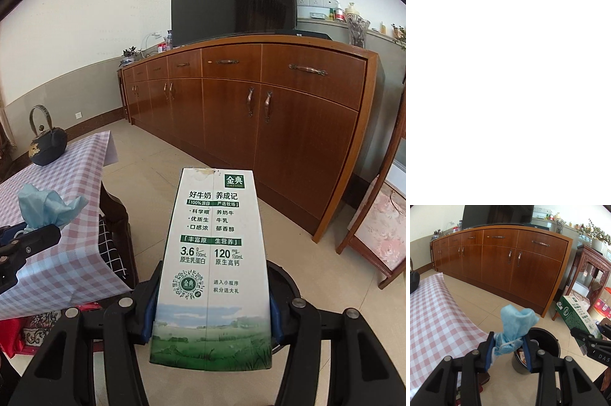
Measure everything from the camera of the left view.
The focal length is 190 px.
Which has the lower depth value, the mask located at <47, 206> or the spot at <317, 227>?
The mask located at <47, 206>.
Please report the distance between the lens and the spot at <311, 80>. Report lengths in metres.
0.446 m.
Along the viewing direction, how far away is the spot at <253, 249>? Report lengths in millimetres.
95 mm.
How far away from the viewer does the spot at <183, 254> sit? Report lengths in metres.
0.095 m.
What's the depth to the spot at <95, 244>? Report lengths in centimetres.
21.4 cm.
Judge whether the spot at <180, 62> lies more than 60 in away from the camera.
Nope.
